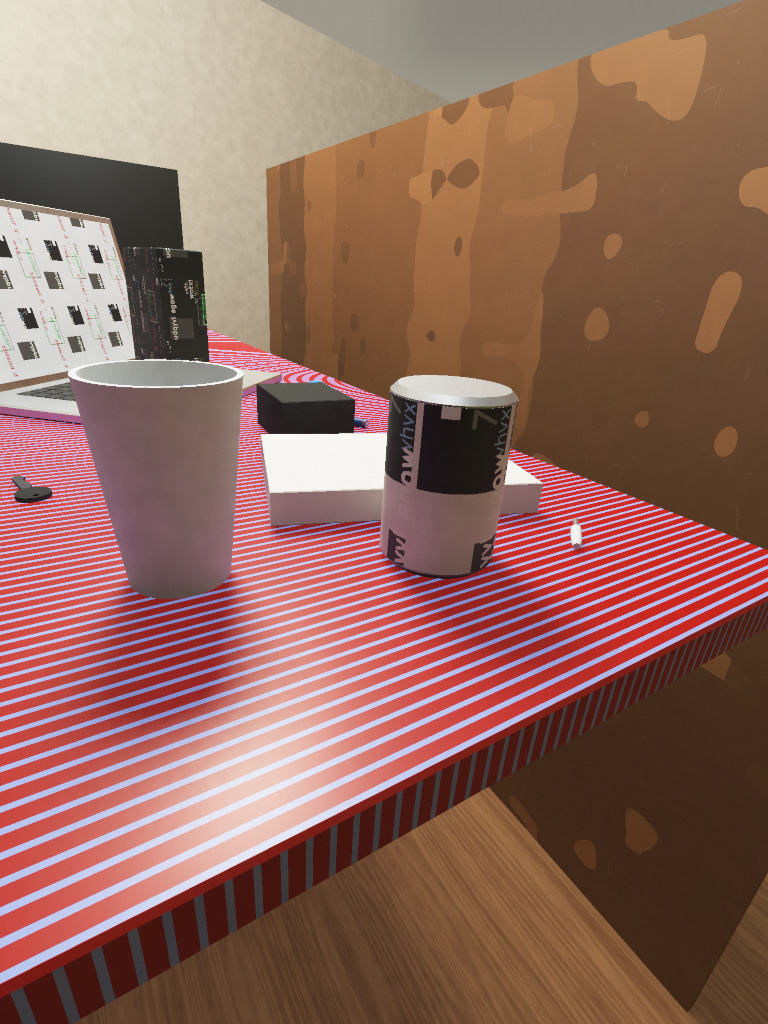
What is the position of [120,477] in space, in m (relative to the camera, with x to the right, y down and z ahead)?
(-0.124, -0.016, 0.247)

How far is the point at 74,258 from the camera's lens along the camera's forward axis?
0.753 m

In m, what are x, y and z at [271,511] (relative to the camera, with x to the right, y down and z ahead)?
(-0.078, 0.000, 0.364)

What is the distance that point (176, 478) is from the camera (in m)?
0.249

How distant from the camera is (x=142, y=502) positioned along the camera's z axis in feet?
0.825

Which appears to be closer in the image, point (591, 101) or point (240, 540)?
point (240, 540)

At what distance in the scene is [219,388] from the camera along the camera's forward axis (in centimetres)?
24.4

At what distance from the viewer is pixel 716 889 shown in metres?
0.788

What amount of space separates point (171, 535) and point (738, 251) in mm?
721

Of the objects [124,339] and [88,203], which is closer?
[124,339]

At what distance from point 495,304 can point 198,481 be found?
85.9 centimetres

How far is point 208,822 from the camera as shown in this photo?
169 millimetres

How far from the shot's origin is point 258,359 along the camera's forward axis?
106.7cm

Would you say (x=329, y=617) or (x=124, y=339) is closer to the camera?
(x=329, y=617)

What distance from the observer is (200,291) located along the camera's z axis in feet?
1.414

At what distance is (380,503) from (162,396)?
0.609 ft

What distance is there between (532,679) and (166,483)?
0.634 ft
